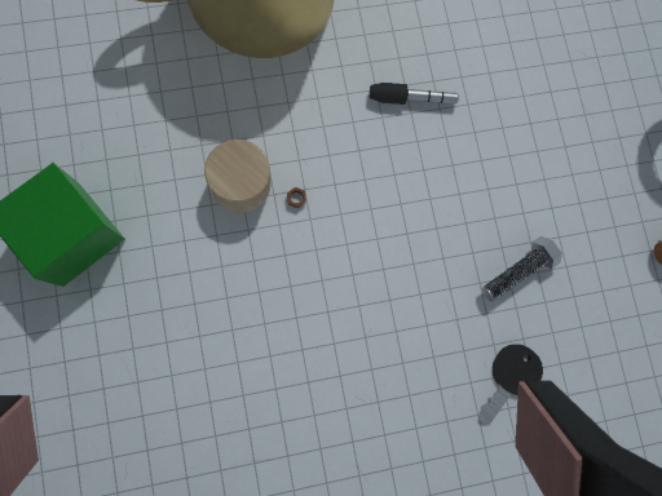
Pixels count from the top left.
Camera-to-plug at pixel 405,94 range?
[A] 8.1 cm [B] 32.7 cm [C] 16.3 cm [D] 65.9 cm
B

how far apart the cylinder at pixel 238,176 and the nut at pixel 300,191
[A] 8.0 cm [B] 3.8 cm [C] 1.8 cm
B

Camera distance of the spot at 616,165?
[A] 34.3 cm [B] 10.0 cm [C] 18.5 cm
A

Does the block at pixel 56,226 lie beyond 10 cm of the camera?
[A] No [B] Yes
B

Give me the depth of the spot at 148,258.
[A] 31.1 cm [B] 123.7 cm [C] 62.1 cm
A

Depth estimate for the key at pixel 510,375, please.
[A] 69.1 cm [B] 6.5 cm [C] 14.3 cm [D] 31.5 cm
D

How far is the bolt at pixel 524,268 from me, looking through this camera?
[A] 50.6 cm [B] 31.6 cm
B

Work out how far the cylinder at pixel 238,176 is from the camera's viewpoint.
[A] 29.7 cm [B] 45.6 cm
A

